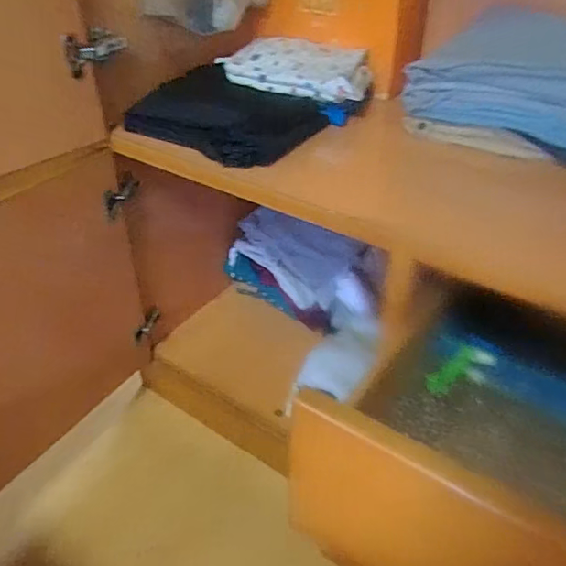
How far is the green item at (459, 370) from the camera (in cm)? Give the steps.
Opposite edges: (436, 395), (487, 351)
Real span ≈ 9.9 cm
Span in the image = sqrt((487 - 436)^2 + (395 - 351)^2) = 67 px
Focal length ≈ 520 px
Distance = focal length * real span / span in the image = 520 * 9.9 / 67 = 76.8 cm
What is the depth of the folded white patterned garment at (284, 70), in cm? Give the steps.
Opposite edges: (214, 60), (370, 87)
Real span ≈ 28.5 cm
Span in the image = sqrt((370 - 214)^2 + (87 - 60)^2) = 158 px
Distance = focal length * real span / span in the image = 520 * 28.5 / 158 = 93.8 cm
